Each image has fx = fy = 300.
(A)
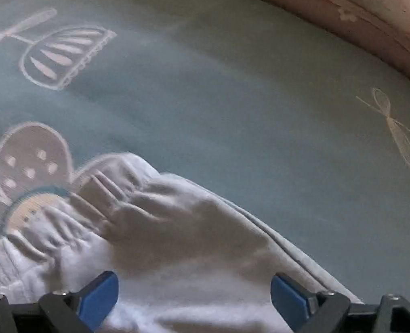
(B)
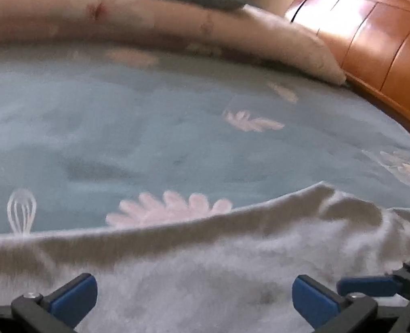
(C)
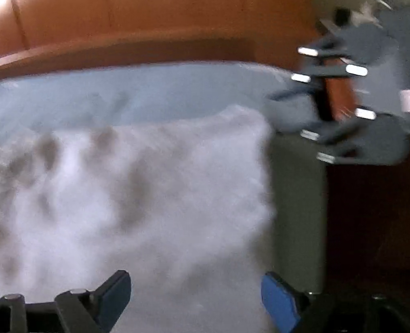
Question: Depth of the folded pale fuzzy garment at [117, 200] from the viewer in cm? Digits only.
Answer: 23

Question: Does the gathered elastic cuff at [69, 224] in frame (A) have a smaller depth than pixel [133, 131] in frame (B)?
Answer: Yes

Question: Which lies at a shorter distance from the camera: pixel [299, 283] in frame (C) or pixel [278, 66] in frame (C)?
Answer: pixel [299, 283] in frame (C)

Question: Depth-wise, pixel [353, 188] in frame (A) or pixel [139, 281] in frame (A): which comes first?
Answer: pixel [139, 281] in frame (A)

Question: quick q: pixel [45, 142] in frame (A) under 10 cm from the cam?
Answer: No

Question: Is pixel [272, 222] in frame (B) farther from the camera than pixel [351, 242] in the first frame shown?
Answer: Yes

